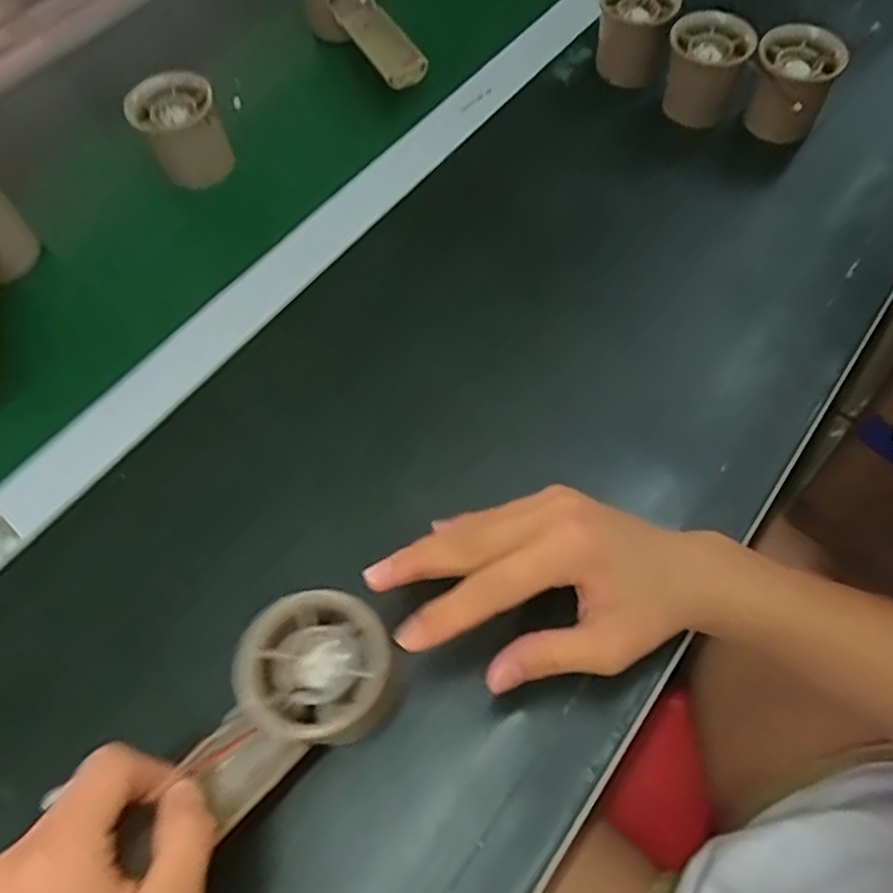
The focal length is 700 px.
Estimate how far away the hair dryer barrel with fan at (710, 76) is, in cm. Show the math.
Edges: (727, 12), (671, 120)
Real span: about 8.5 cm
Span in pixels = sqrt((727 - 671)^2 + (120 - 12)^2) = 122 px
Distance from the camera = focal length * real span / span in pixels = 700 * 8.5 / 122 = 48.8 cm
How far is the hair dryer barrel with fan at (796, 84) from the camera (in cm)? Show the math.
Edges: (818, 26), (756, 138)
Real span: about 8.9 cm
Span in pixels = sqrt((818 - 756)^2 + (138 - 26)^2) = 128 px
Distance from the camera = focal length * real span / span in pixels = 700 * 8.9 / 128 = 48.7 cm
